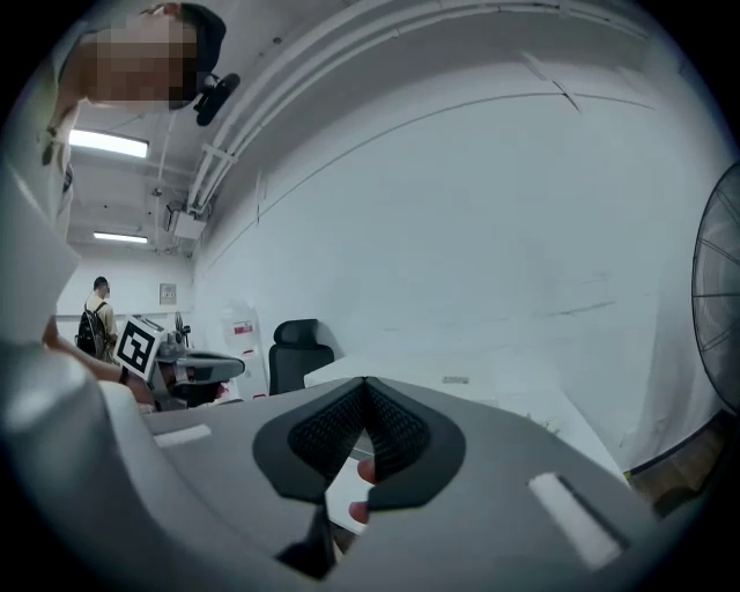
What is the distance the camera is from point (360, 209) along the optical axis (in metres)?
0.941

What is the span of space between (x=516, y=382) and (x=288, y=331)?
1.233 metres

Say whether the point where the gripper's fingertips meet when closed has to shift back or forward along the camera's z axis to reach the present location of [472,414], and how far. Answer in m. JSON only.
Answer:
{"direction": "back", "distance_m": 0.053}

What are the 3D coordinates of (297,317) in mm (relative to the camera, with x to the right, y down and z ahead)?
(-490, 182, 1146)

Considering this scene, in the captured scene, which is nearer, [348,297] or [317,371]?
[317,371]

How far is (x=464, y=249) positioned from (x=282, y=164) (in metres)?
1.836

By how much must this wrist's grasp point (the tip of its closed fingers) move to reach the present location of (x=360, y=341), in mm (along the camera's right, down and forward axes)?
(-38, 214, 786)

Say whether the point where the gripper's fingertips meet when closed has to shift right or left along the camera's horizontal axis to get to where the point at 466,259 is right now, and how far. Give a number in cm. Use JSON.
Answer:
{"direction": "right", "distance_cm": 41.7}

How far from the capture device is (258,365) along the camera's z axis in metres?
1.352

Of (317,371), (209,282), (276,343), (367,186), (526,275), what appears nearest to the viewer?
(317,371)

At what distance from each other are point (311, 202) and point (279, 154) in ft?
3.564

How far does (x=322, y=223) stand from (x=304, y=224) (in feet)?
0.586

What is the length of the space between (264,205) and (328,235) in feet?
3.541

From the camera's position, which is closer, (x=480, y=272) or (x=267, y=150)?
(x=480, y=272)

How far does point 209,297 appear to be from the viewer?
237.8 centimetres

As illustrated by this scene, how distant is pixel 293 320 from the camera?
1.095 m

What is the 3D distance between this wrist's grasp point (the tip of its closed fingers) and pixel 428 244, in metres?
0.749

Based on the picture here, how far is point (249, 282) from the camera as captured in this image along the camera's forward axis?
1561 mm

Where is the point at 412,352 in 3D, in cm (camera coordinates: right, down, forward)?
(19.8, 27.9, 75.7)

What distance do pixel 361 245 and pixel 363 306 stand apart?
1.082 ft

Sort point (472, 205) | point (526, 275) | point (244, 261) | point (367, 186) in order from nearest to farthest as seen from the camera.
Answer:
point (526, 275), point (472, 205), point (367, 186), point (244, 261)

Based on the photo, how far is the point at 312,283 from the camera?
1.086 metres

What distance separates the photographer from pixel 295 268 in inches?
46.52

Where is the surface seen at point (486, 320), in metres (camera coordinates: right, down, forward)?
(0.471, 0.120, 0.617)

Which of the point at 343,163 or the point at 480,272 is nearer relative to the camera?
the point at 480,272

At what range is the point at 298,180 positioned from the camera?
1.253 m

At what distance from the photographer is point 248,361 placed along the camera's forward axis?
4.233 feet
